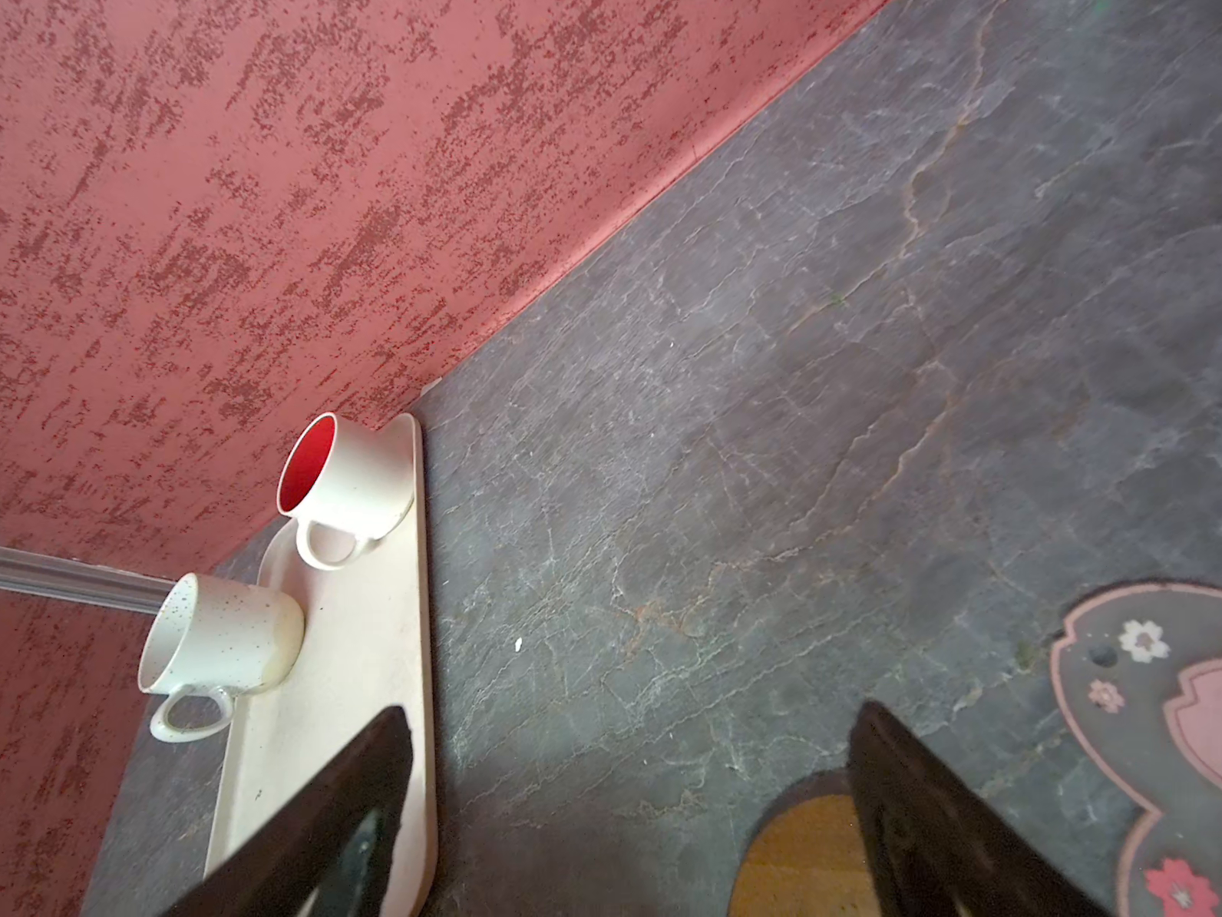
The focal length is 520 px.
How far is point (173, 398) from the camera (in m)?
0.522
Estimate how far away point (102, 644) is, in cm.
70.3
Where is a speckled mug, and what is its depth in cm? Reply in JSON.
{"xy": [225, 637], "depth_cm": 42.7}
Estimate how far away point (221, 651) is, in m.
0.424
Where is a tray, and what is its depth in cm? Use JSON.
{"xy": [363, 669], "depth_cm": 41.0}
